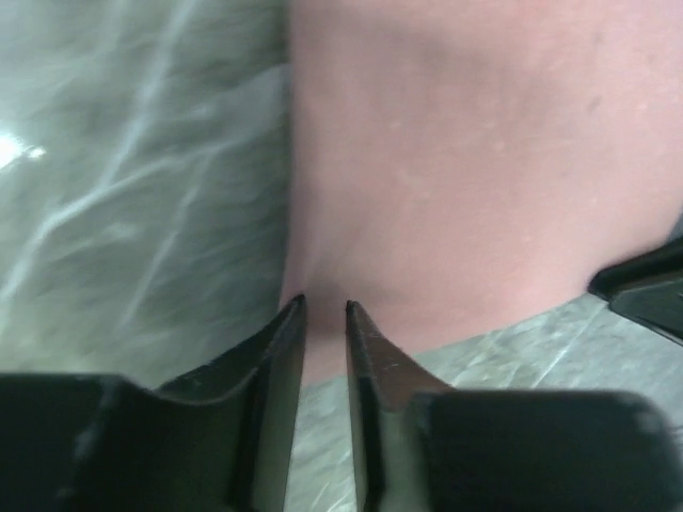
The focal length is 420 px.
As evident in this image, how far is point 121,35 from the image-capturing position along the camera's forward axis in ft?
0.310

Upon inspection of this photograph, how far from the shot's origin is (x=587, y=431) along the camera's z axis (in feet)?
0.104

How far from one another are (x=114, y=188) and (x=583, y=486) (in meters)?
0.116

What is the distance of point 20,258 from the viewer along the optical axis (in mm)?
107

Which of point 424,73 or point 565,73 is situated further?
point 565,73

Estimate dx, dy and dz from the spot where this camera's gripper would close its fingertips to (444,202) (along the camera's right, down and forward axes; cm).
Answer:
(4.6, -3.9, 1.0)

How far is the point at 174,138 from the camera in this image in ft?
0.360

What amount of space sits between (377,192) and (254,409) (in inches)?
3.73

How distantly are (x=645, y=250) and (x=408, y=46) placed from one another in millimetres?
211

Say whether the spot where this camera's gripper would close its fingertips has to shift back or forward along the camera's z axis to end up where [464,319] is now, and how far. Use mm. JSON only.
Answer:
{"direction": "forward", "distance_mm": 58}

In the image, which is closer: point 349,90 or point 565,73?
point 349,90

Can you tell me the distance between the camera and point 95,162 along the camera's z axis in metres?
0.104

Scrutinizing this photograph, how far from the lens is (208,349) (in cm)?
14.7

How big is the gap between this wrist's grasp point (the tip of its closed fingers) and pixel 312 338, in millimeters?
23

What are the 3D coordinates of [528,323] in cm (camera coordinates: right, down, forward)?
(10.8, 3.7, 23.8)

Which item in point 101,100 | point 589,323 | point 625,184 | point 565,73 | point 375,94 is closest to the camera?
point 101,100

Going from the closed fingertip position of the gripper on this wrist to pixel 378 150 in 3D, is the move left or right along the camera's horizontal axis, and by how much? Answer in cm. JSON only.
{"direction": "right", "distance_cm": 1.8}

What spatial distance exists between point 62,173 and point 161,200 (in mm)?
24

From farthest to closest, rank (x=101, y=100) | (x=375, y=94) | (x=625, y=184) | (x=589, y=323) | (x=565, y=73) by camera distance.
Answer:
(x=589, y=323)
(x=625, y=184)
(x=565, y=73)
(x=375, y=94)
(x=101, y=100)

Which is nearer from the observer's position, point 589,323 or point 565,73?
point 565,73

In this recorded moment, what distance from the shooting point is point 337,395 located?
7.54 inches

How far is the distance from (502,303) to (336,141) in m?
0.137

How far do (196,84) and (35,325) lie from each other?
81 millimetres

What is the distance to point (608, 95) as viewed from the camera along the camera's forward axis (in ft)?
0.552

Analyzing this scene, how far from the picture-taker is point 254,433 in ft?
0.207

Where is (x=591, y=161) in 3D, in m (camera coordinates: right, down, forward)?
(0.112, -0.043, 0.183)

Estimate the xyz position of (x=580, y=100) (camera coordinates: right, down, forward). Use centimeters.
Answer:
(9.4, -6.2, 16.2)
